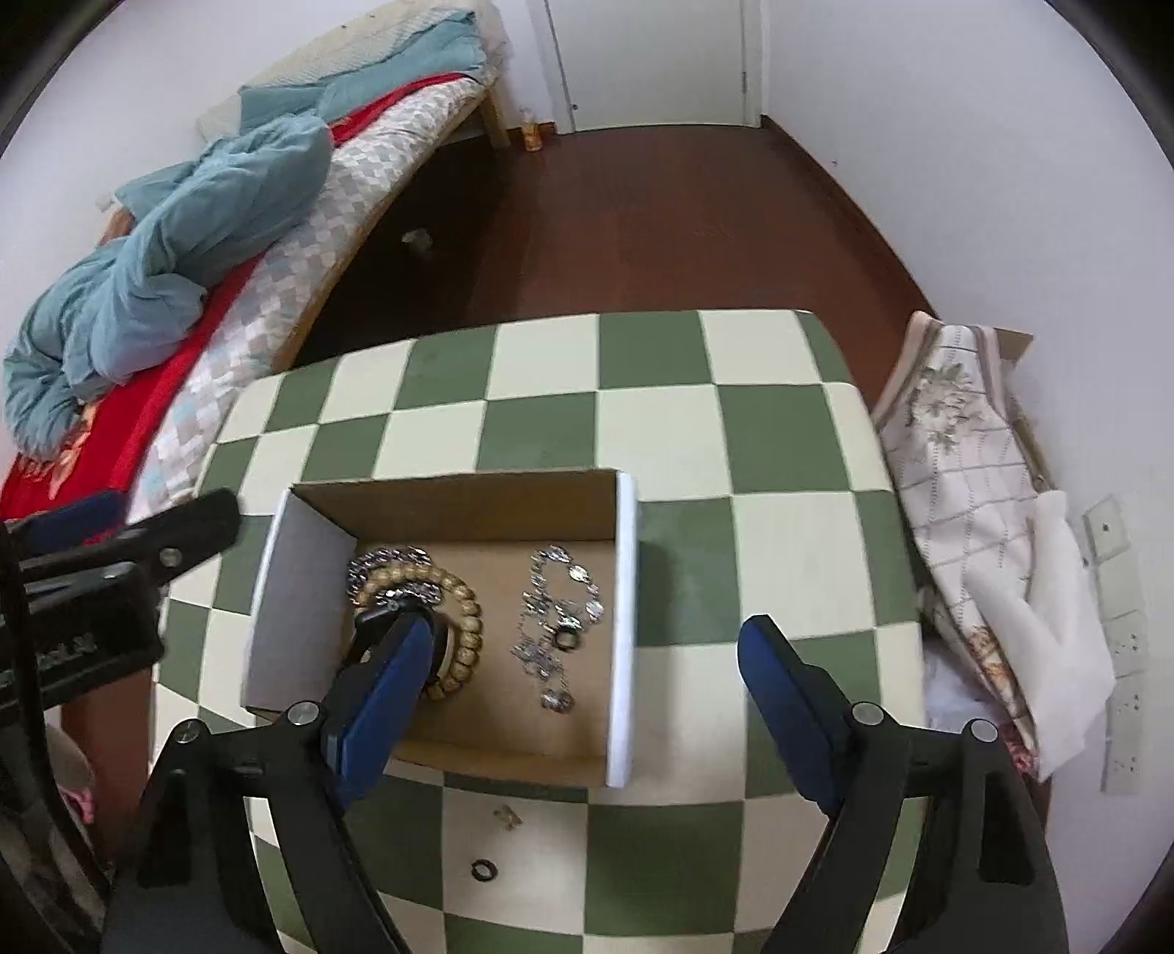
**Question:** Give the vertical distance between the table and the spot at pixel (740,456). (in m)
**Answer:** It's 0.000 meters up.

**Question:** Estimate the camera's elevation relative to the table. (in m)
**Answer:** The camera is at 0.227 meters.

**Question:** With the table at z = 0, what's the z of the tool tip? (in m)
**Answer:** The drop is 0.096 meters.

